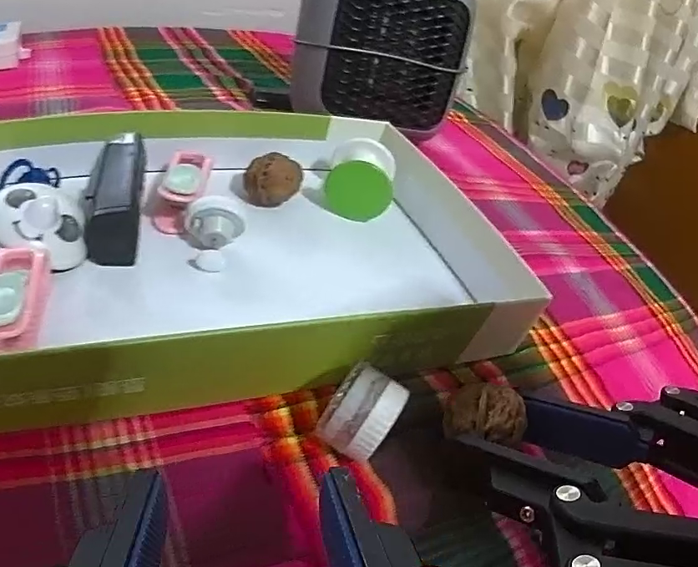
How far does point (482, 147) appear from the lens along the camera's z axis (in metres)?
0.425

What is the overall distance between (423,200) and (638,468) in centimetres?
16.8

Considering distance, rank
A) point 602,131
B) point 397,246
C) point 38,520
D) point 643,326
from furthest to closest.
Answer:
1. point 602,131
2. point 643,326
3. point 397,246
4. point 38,520

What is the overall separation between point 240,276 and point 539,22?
70.5cm

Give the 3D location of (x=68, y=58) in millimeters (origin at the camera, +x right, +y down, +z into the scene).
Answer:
(-221, -197, 355)

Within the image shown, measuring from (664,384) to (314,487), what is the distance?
0.735 feet

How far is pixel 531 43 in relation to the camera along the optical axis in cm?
70.2

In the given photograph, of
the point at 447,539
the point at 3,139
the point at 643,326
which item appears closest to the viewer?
the point at 447,539

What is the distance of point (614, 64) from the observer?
70.1 centimetres

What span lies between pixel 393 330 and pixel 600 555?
3.63 inches

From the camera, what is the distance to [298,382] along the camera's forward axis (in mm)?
162

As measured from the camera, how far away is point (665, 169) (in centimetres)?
89.7

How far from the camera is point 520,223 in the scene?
32.9 cm

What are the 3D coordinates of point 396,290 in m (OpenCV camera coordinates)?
(0.021, 0.003, 0.228)

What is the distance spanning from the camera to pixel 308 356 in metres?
0.154

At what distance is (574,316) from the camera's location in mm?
265

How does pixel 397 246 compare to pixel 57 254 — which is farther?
pixel 397 246

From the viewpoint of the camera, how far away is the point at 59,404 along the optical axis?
4.77 inches

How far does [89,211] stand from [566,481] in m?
0.183

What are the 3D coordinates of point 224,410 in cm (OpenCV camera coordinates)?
(-3.9, 4.0, 15.3)

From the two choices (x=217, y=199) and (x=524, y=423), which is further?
(x=217, y=199)

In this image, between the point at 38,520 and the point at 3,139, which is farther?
the point at 3,139

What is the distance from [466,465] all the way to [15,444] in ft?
0.447
